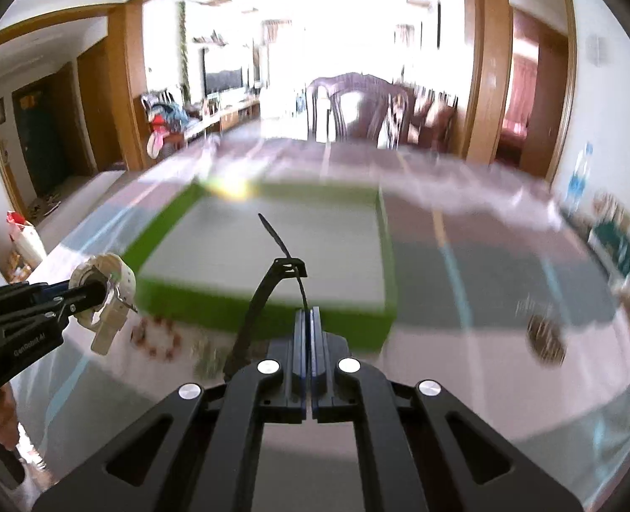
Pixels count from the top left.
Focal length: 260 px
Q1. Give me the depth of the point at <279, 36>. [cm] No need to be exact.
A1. 404 cm

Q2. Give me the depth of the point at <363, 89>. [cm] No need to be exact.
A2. 87 cm

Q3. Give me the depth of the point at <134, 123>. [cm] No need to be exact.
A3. 226 cm

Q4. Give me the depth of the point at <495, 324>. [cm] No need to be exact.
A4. 25 cm

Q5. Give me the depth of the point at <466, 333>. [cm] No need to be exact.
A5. 25 cm

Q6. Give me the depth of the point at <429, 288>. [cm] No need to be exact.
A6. 30 cm

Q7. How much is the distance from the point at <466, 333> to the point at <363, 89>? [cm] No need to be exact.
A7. 97 cm

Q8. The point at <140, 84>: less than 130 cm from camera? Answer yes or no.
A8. no

